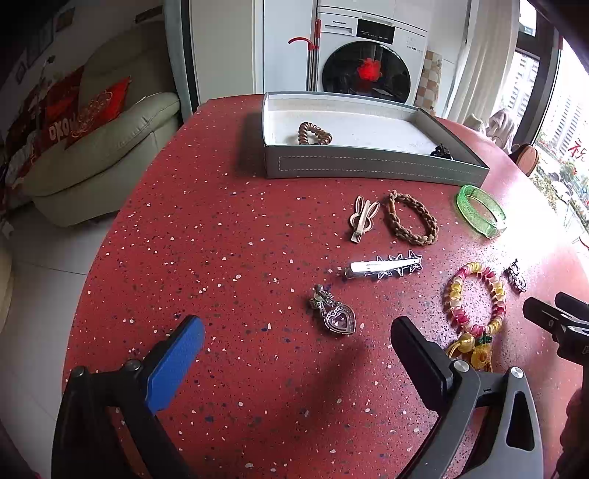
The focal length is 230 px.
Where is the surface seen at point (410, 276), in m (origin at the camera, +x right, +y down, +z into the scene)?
(0.082, 0.017, 0.149)

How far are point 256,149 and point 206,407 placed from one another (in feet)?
0.829

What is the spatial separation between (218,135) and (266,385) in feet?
0.983

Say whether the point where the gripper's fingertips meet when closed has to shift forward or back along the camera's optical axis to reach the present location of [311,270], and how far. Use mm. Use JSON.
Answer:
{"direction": "forward", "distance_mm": 20}

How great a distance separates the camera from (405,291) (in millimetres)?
142

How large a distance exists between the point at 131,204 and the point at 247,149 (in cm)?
14.6

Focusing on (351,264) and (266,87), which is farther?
(266,87)

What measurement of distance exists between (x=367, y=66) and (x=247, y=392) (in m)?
1.316

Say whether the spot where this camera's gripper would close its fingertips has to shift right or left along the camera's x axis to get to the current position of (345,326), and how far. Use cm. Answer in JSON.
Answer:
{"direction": "right", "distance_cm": 2.8}

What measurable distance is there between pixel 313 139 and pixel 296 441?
29.0 cm

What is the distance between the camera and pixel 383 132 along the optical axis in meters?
0.284

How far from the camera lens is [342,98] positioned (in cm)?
31.3

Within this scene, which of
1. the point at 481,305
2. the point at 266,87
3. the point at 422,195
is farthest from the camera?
the point at 266,87

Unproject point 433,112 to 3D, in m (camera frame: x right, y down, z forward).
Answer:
(0.839, -0.858, 1.016)

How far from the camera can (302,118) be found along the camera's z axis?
302mm

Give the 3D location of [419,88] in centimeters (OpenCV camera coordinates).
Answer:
(71.2, -94.5, 92.0)

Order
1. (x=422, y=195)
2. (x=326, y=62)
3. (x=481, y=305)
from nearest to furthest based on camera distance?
1. (x=481, y=305)
2. (x=422, y=195)
3. (x=326, y=62)

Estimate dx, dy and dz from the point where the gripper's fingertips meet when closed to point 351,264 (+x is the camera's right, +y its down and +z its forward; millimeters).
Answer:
(34, -27, 8)

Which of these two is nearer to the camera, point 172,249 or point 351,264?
point 351,264

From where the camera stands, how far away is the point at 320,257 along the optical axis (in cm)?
15.6

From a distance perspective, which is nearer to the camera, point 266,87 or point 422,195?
point 422,195

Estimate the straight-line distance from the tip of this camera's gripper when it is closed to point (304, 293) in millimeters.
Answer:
14

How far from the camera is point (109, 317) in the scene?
12.1cm

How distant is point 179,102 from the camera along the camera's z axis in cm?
77.4

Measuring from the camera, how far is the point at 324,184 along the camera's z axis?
0.672ft

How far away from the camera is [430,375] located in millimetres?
65

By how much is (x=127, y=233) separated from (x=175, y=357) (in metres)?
0.152
